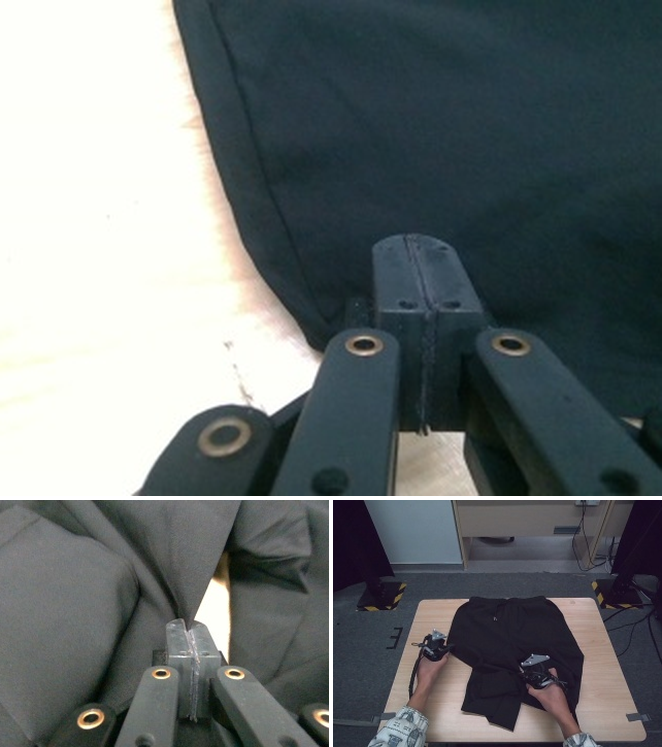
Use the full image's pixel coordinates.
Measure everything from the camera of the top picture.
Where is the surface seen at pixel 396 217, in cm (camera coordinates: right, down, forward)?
(1.9, -0.9, 13.1)

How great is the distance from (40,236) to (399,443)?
0.396ft

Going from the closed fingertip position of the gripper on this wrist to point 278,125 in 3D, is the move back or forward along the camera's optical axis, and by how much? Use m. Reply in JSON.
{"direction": "forward", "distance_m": 0.041}

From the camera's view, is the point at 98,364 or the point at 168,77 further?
the point at 168,77

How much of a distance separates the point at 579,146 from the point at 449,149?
0.155 feet

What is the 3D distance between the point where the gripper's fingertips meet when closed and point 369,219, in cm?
2.4

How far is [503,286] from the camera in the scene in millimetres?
114

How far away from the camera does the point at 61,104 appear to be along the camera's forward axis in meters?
0.170

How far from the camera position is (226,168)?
5.80 inches

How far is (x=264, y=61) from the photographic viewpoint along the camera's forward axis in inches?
6.80

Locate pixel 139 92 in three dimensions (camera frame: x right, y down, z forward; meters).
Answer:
(-0.071, -0.058, 0.172)

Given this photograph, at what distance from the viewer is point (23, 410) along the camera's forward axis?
0.379 ft

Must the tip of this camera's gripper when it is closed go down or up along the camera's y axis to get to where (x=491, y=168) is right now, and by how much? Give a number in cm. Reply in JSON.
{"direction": "up", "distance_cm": 3.4}

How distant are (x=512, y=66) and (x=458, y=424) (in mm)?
147

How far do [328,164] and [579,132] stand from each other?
0.093m

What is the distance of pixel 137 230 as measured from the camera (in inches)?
5.56

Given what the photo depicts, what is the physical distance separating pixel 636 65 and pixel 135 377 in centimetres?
21.1

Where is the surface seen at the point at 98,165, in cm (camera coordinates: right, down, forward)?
(-7.7, -2.7, 15.5)

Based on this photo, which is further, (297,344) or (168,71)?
(168,71)

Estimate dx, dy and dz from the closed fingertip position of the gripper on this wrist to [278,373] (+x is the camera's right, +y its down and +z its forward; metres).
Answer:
(-0.031, 0.025, 0.005)

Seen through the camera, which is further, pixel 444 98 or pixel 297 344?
pixel 444 98

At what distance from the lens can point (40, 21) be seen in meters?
0.194

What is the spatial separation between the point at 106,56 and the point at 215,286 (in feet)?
0.377

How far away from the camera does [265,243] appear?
13.6cm

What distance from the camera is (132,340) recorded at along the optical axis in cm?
12.3
